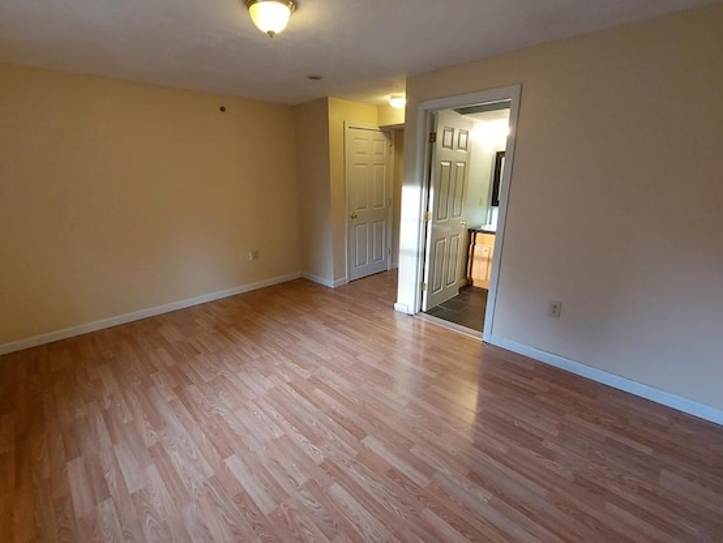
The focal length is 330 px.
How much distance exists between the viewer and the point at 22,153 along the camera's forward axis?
2.41 metres

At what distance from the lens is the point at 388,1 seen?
5.41 ft

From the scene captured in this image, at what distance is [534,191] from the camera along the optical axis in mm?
2475

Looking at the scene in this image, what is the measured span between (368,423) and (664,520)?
135cm

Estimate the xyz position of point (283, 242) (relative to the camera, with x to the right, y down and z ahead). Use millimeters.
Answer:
(-1067, -397, 4415)

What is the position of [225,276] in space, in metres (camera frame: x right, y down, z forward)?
(-1.66, 0.06, 3.90)

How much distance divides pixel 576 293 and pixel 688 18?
1.60 meters

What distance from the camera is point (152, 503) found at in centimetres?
145

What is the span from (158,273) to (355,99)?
291cm

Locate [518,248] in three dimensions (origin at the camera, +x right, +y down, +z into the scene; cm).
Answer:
(120, -18, 263)

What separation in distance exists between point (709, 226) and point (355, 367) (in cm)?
228

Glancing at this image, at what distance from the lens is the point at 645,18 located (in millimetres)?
1910

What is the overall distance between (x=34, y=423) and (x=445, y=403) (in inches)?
98.8

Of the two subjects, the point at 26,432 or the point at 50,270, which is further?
the point at 50,270

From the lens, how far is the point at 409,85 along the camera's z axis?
293 centimetres

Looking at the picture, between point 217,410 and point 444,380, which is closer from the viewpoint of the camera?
point 217,410

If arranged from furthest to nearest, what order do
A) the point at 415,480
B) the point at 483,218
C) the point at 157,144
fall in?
the point at 483,218 → the point at 157,144 → the point at 415,480

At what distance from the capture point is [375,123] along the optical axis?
427 centimetres

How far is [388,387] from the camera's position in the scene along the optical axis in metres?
2.33

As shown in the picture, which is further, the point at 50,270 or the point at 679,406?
the point at 50,270

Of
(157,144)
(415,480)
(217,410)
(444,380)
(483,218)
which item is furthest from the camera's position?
(483,218)

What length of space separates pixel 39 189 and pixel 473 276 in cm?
447

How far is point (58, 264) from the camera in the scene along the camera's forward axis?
8.94ft
